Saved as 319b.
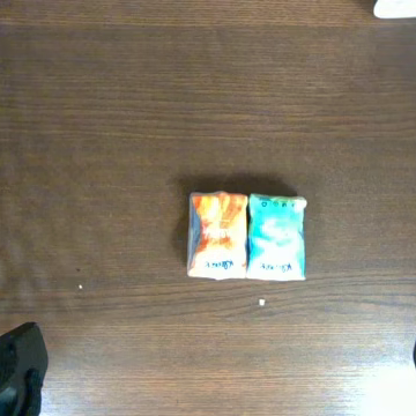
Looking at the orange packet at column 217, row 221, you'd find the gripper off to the right in this shot.
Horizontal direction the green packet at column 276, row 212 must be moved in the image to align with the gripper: left.
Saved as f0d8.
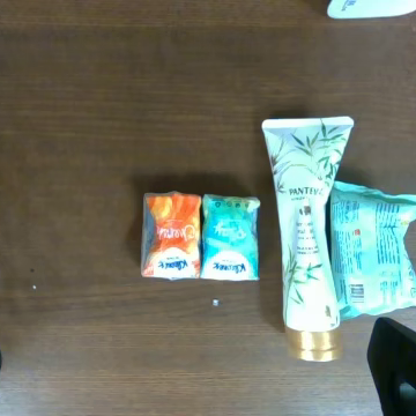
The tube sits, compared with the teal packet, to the right in the photo.
